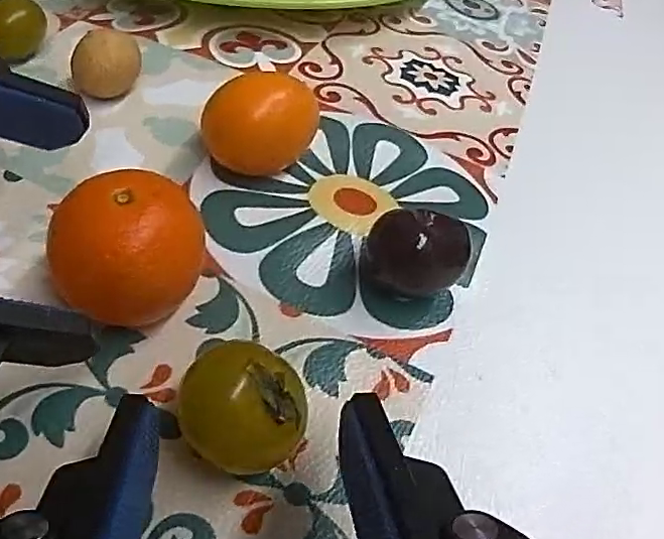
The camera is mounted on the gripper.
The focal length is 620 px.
When point column 3, row 470 and point column 156, row 0 are compared by camera distance, the farther is point column 156, row 0.
Point column 654, row 382 is farther from the camera than point column 214, row 500 by 4.5 centimeters.
The range from the camera to point column 43, row 265 is 16.1 centimeters.
